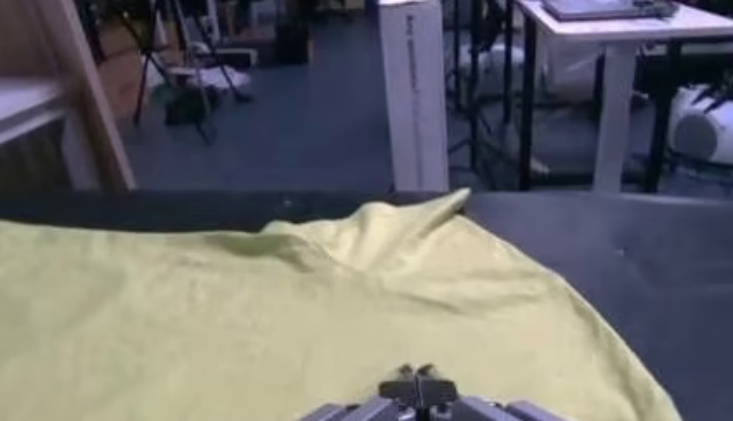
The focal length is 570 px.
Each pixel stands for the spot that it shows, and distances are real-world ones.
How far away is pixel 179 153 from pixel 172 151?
0.209 ft

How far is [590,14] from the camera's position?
125.6cm

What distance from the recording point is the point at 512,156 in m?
2.70

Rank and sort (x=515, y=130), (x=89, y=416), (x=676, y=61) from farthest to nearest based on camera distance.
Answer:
(x=515, y=130) > (x=676, y=61) > (x=89, y=416)

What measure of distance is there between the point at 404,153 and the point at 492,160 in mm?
1560

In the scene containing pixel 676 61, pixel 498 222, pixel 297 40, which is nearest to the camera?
pixel 498 222

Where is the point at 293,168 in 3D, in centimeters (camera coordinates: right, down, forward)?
(-35.0, -19.7, 280.7)

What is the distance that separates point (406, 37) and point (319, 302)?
31.78 inches

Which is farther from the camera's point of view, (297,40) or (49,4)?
(297,40)

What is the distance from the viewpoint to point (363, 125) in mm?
3334

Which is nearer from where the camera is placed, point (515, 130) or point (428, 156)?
point (428, 156)

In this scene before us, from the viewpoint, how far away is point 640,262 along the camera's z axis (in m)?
0.39

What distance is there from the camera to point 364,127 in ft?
10.82

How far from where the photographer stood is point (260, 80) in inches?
176.03

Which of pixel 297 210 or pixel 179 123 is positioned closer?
pixel 297 210

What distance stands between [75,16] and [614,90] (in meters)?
1.11

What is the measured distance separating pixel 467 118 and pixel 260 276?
3102 millimetres

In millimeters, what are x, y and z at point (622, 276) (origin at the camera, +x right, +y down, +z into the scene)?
(175, 45, 379)

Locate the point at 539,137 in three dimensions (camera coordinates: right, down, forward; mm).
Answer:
(893, -371, 2937)

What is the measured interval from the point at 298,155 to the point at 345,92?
114.5 cm

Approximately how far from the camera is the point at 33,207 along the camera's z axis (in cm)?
57.2

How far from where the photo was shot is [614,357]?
0.997 feet

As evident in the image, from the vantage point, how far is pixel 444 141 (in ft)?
3.85
